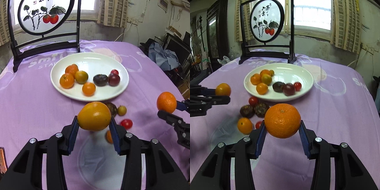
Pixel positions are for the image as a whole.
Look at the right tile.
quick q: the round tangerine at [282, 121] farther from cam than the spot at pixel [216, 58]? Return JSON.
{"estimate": false}

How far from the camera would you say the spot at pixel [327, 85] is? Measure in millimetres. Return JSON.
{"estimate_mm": 327}

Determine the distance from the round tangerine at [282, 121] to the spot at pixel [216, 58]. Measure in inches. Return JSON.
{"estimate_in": 73.5}

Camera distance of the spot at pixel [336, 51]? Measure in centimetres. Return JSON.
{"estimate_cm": 84.1}

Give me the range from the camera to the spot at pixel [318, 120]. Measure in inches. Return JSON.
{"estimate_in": 8.6}

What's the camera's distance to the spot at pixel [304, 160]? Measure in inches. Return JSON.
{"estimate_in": 5.8}

